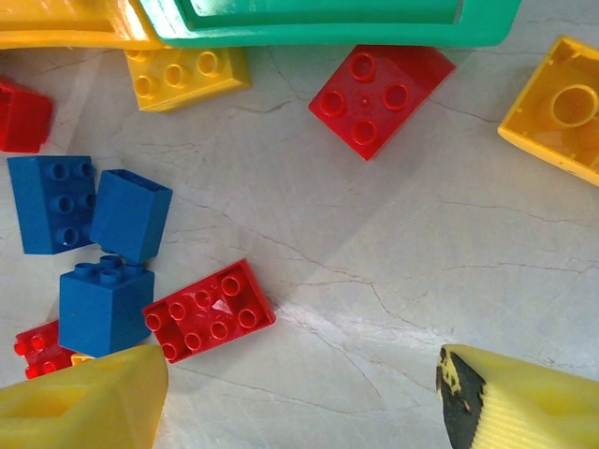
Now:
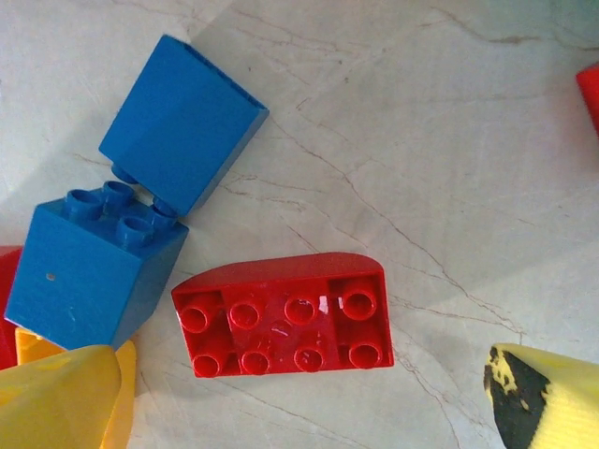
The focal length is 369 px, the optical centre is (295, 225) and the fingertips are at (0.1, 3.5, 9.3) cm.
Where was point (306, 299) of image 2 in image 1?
[204, 289]
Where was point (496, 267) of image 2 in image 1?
[331, 242]
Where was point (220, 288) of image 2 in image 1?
[164, 299]
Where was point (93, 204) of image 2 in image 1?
[89, 268]
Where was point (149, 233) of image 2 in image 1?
[117, 276]
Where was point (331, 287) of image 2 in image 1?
[218, 280]
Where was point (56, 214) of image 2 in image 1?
[70, 277]
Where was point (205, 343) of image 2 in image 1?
[167, 338]
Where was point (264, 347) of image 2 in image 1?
[194, 329]
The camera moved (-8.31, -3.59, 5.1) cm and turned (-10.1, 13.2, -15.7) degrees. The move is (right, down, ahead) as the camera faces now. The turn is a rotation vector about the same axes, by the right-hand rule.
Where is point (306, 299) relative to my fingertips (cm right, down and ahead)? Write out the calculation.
In image 1: (204, 289)
Lens distortion: small
With the camera's turn undone = (204, 289) rotated by (10.1, -13.2, 15.7) degrees = (102, 185)
Parallax in x = 102 - 306 = -204 px
Pixels from centre = 102 - 295 = -193 px
Depth = (focal length * move right - pixels from centre * move ahead) / parallax = (369 * (-8.31) - (-193) * 5.1) / (-204) = (-3066.39 - (-984.3)) / (-204) = -2082.09 / (-204) = 10.2 cm
Right of the camera = (x - centre x) * depth / focal length = (306 - 295) * 10.2 / 369 = 0.3 cm
Down from the camera = (y - centre y) * depth / focal length = (299 - 225) * 10.2 / 369 = 2.0 cm
Offset = (right, down, depth) - fingertips = (0.3, 2.0, 10.2) - (0.1, 3.5, 9.3) = (0.2, -1.5, 0.9) cm
Is that point where the fingertips would close? maybe
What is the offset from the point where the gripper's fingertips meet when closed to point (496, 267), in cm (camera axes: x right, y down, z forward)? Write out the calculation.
In image 1: (331, 242)
Lens distortion: small
With the camera's turn undone = (331, 242) rotated by (10.1, -13.2, 15.7) degrees = (249, 175)
Parallax in x = 249 - 496 = -247 px
Pixels from centre = 249 - 295 = -46 px
Depth = (focal length * move right - pixels from centre * move ahead) / parallax = (369 * (-8.31) - (-46) * 5.1) / (-247) = (-3066.39 - (-234.6)) / (-247) = -2831.79 / (-247) = 11.5 cm
Right of the camera = (x - centre x) * depth / focal length = (496 - 295) * 11.5 / 369 = 6.3 cm
Down from the camera = (y - centre y) * depth / focal length = (267 - 225) * 11.5 / 369 = 1.3 cm
Offset = (right, down, depth) - fingertips = (6.3, 1.3, 11.5) - (0.1, 3.5, 9.3) = (6.2, -2.2, 2.2) cm
Is that point where the fingertips would close? no
